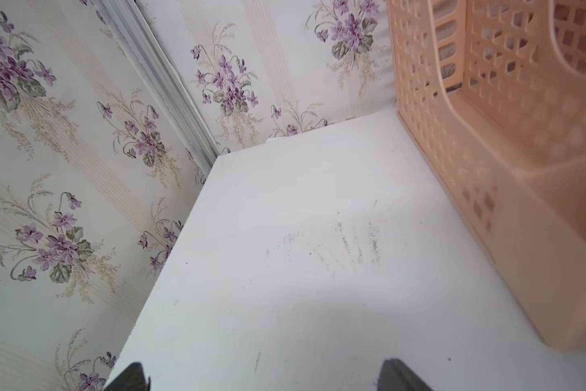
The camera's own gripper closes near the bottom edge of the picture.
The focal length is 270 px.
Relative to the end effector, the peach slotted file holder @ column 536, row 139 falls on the right.
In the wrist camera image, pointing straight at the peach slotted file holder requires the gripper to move up.
